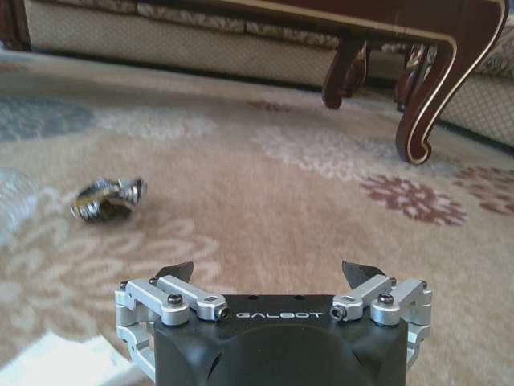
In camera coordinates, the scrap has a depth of 390 mm.
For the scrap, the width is 86 mm.
